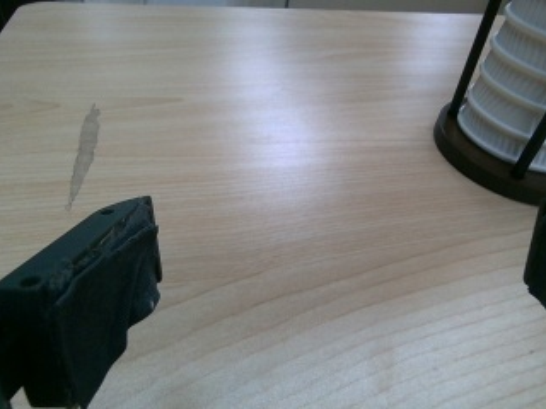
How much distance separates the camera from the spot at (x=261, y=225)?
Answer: approx. 17.6cm
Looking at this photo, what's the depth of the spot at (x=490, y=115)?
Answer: approx. 20.4cm
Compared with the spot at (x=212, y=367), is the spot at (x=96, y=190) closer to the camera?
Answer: no
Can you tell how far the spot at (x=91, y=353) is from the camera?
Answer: approx. 6.7cm
